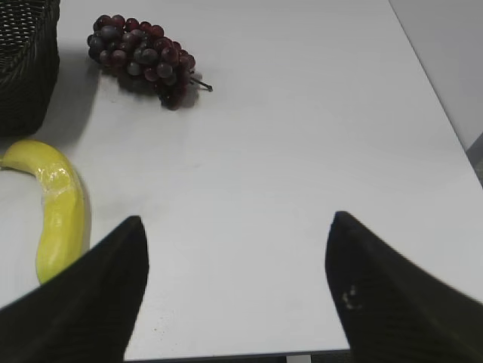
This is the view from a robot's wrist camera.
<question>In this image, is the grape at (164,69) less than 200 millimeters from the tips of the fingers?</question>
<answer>nope</answer>
